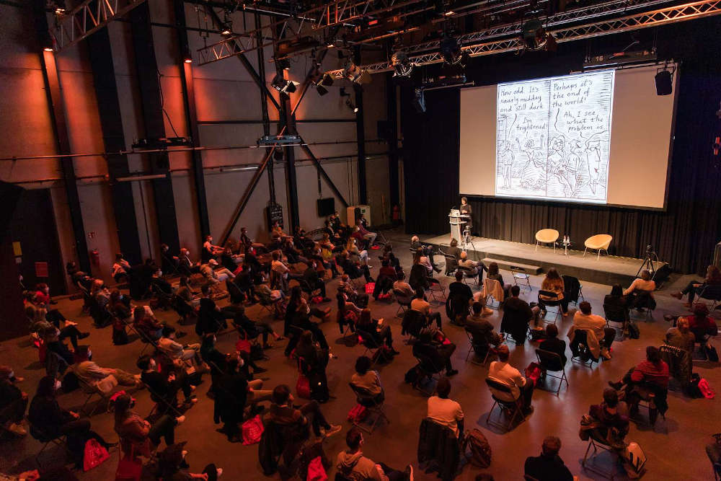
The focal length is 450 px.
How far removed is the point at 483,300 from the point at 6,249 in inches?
348

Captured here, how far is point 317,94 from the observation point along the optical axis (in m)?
15.2

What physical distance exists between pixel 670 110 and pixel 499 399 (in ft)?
27.3

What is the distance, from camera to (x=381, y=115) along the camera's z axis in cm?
1703

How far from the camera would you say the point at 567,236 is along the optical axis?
12.0 meters

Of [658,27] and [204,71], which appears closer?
[658,27]

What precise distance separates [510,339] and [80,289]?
348 inches

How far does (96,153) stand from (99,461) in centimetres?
816

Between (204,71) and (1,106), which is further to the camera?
(204,71)

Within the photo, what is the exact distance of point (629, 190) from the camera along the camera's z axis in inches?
420

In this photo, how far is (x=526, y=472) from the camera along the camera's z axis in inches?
147

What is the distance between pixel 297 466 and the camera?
4809 mm

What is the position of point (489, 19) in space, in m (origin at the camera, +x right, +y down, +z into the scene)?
(3.03, -5.16, 10.62)

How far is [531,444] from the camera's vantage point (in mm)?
4957

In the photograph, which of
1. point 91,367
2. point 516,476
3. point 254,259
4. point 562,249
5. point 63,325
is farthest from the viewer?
point 562,249

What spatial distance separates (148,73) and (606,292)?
39.1 feet

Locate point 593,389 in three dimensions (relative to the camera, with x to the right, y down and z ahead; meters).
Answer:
(3.06, 1.95, 5.95)

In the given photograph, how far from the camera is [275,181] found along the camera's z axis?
14414 mm

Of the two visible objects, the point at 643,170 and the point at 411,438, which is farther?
the point at 643,170

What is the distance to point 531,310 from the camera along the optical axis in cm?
735

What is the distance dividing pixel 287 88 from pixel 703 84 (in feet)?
30.4

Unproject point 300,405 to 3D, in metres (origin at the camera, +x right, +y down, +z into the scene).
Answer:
(-0.78, 2.15, 5.92)

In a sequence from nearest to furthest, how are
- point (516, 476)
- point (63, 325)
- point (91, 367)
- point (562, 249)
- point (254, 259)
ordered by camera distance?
point (516, 476) → point (91, 367) → point (63, 325) → point (254, 259) → point (562, 249)
